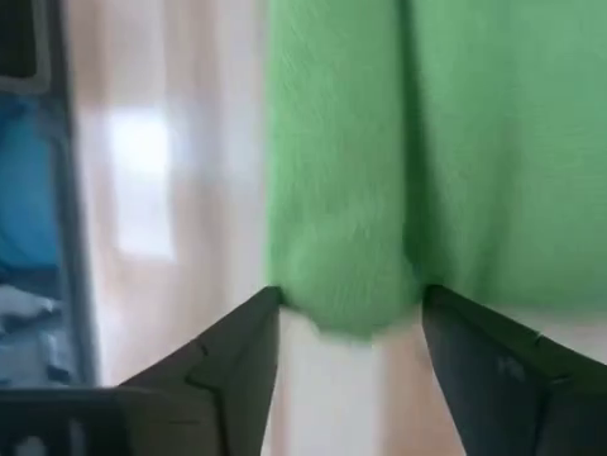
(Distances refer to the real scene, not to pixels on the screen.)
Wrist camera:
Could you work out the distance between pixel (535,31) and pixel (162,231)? Best guess: 14.3 cm.
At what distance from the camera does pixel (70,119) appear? I'd say 18.3 cm.
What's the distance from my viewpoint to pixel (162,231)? I'd say 16.9 cm.
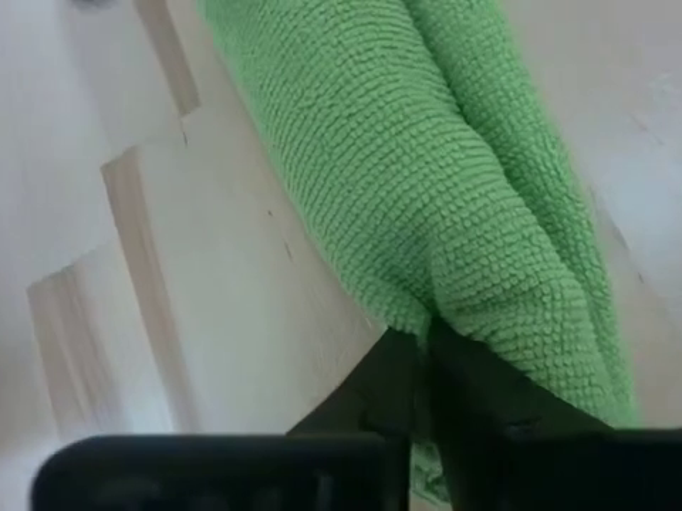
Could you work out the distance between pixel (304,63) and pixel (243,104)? Best guess: 3.6 cm.
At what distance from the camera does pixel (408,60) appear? I'd say 10.2 cm.
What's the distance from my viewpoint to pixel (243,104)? I'd say 13.4 cm.
